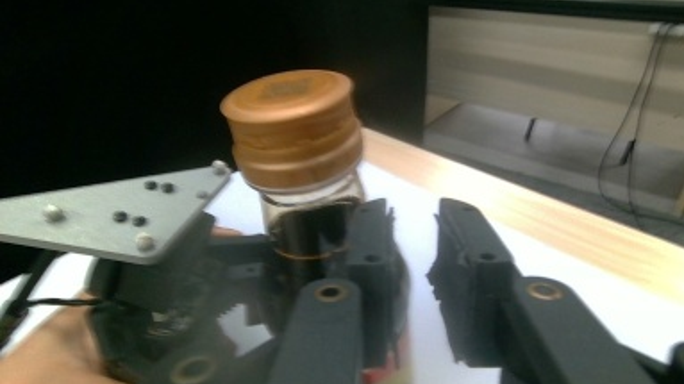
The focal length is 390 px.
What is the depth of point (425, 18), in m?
1.311
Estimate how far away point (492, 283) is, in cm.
7.7
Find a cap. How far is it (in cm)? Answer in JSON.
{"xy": [288, 111], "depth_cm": 10.5}
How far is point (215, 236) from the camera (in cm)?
20.9
